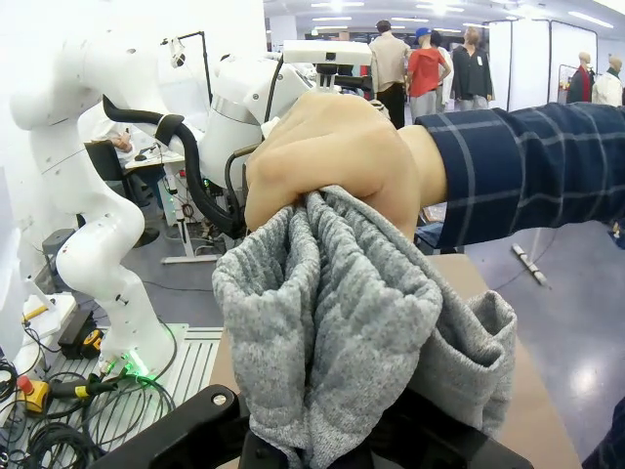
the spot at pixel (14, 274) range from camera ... 696 mm
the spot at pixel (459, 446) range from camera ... 73 mm
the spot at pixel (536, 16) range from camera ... 3644 mm
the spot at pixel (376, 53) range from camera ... 3513 mm
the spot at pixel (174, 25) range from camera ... 2983 mm
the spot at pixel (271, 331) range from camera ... 72 mm
